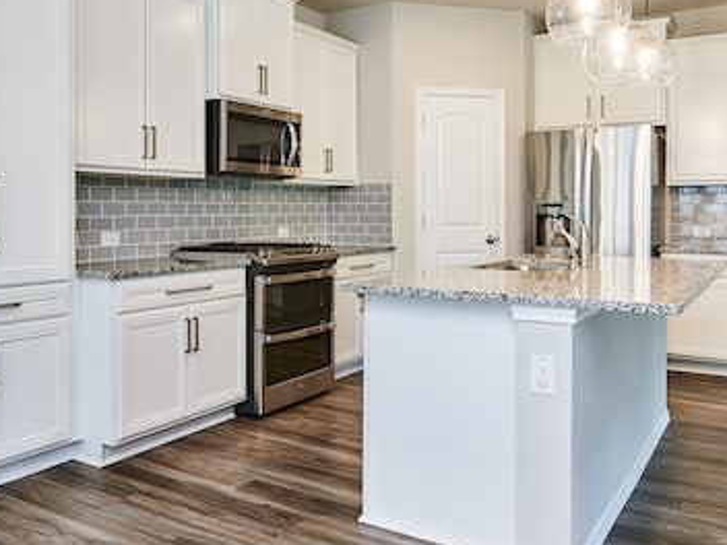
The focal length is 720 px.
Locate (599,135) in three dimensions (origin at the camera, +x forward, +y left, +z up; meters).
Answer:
(5.31, -1.71, 1.00)

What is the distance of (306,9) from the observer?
212 inches

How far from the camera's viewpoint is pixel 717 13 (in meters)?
5.38

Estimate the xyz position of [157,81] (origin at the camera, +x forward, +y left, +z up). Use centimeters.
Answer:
(371, 108, 100)

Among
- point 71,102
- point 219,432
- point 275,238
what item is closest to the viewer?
point 71,102

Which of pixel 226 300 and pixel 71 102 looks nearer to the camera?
pixel 71 102

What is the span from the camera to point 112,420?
321 centimetres

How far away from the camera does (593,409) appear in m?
2.45

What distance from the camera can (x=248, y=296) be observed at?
13.0 ft

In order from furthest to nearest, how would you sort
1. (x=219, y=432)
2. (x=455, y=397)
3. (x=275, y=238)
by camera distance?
(x=275, y=238) → (x=219, y=432) → (x=455, y=397)

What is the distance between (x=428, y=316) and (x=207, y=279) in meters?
1.56

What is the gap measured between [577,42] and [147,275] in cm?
210

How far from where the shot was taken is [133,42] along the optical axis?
3.55 metres

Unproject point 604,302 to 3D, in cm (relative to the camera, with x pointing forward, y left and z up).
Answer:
(209, -68, -8)

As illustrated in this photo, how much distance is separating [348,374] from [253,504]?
7.39 feet

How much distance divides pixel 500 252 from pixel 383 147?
47.1 inches

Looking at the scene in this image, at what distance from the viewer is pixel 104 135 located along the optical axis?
3429 mm

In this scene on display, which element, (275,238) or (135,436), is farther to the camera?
(275,238)

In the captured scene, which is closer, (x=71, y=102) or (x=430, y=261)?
(x=71, y=102)

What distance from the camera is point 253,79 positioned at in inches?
167

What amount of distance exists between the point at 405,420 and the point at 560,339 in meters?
0.68

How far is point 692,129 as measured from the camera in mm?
5242

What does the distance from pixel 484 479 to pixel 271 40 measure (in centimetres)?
303
